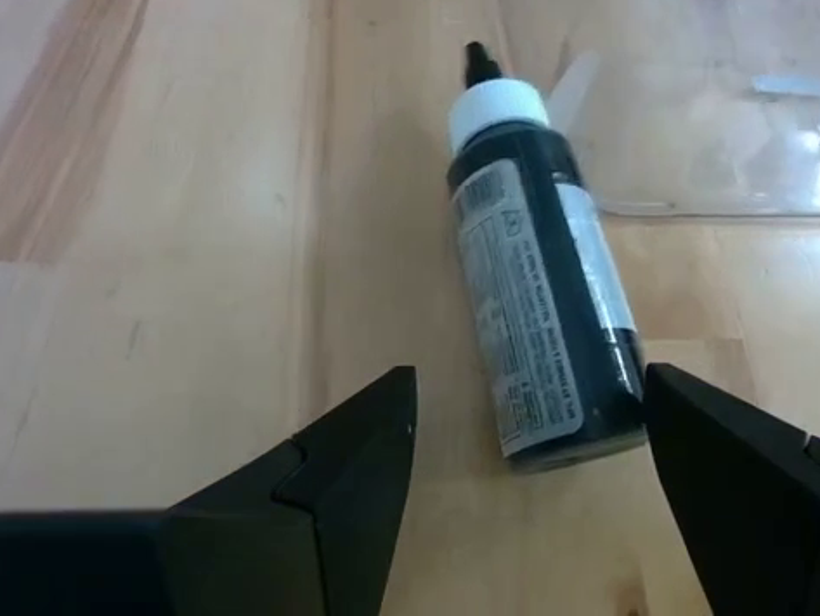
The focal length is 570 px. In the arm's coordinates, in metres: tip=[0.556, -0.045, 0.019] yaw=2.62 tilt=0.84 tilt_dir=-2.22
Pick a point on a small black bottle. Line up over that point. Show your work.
Small black bottle: pixel (545, 330)
Spot straight below the gripper: (545, 395)
Gap right in the picture ≈ -0.001 m
Gap up in the picture ≈ 0.012 m
Picture right, in the arm's axes = (cos(yaw), sin(yaw)) = (cos(2.62), sin(2.62)) = (-0.867, 0.498)
Picture up, in the arm's axes = (-sin(yaw), cos(yaw)) = (-0.498, -0.867)
Move = gap right · picture right + gap up · picture up = -0.001 · (-0.867, 0.498) + 0.012 · (-0.498, -0.867) = (-0.005, -0.011) m
Goal = tip + move = (0.556, -0.045) + (-0.005, -0.011) = (0.551, -0.056) m
Distance to move = √((-0.005)² + (-0.011)²) = 0.012 m
Already lined up (within 0.02 m)? 0.012 < 0.02, so yes
